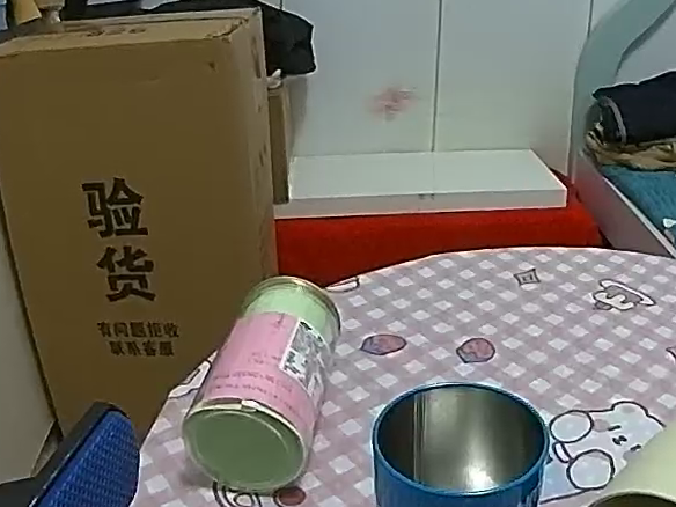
Dragging the tall cardboard box at x=136, y=199 to the right in the image: toward the centre or away from the centre?
A. away from the centre
B. toward the centre
Answer: B
If the robot grabbed at the view's centre and missed the tall cardboard box at x=136, y=199, which way should the next attempt move, left or right?
A. right
B. left
Answer: B
